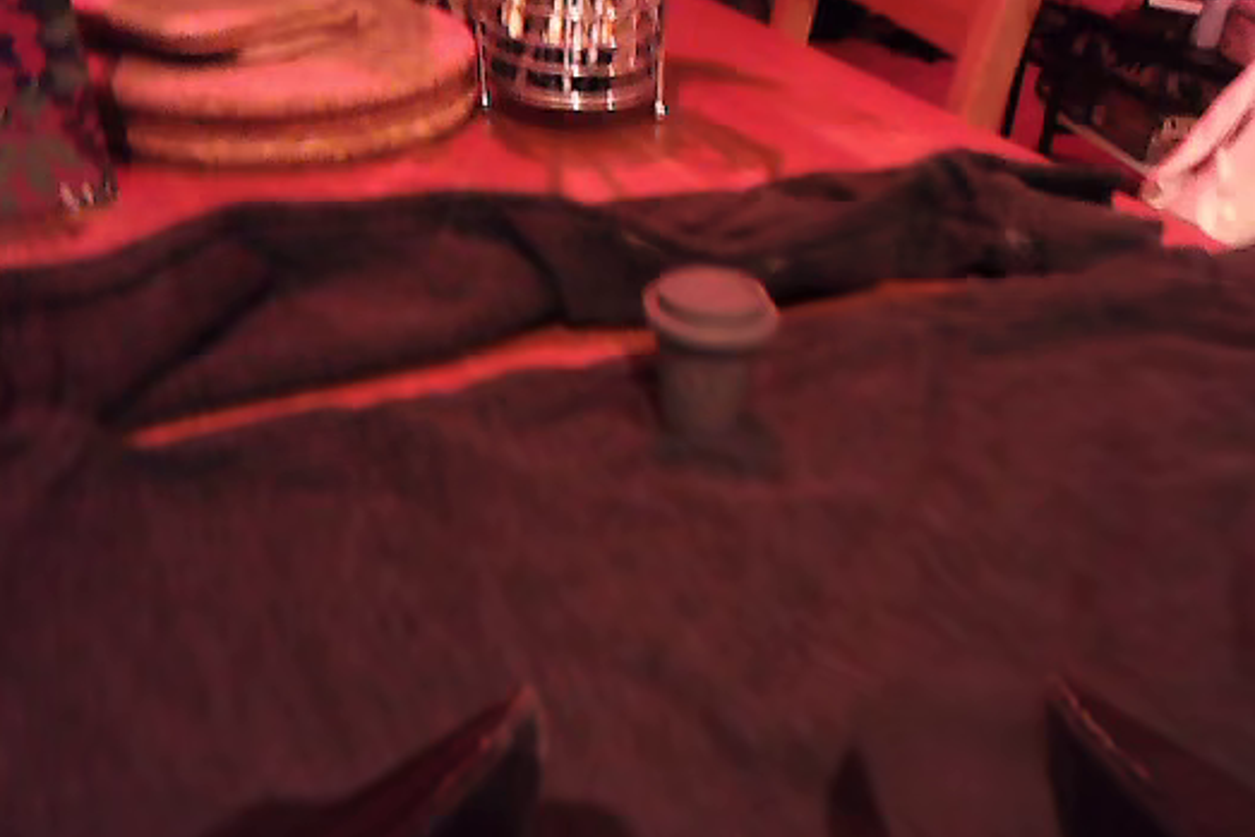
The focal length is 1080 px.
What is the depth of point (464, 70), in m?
0.493
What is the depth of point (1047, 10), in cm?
223.3
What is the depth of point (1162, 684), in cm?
23.0
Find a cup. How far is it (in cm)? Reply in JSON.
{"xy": [713, 315], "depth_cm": 27.7}
